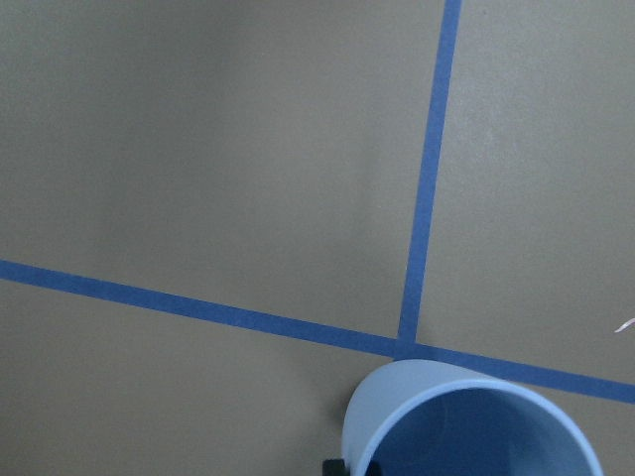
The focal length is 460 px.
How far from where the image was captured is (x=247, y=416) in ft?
0.80

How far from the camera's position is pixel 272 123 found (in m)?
0.27

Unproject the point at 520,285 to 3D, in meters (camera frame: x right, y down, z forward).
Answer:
(0.112, 0.025, 0.256)

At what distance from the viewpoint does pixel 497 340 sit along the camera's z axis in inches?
9.89

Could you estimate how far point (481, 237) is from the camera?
0.26 metres

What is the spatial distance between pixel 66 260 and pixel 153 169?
0.07 meters

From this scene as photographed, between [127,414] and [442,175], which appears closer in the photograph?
[127,414]

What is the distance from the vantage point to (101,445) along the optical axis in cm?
23.9

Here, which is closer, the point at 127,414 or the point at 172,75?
the point at 127,414

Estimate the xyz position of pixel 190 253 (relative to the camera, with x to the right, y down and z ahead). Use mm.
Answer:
(-71, 7, 256)

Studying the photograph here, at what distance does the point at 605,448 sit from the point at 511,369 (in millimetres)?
63

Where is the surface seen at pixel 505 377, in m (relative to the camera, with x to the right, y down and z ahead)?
(0.101, 0.074, 0.249)

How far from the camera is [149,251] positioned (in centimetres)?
25.6

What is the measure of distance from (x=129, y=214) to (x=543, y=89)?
0.828 feet

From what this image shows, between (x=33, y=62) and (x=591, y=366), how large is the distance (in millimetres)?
363

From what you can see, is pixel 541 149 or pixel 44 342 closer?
pixel 44 342

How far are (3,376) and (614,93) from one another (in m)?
0.38

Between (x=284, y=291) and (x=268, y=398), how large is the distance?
0.187 feet

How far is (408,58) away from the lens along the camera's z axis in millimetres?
277

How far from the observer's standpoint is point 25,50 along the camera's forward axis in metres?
0.27

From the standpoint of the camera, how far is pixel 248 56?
10.85 inches
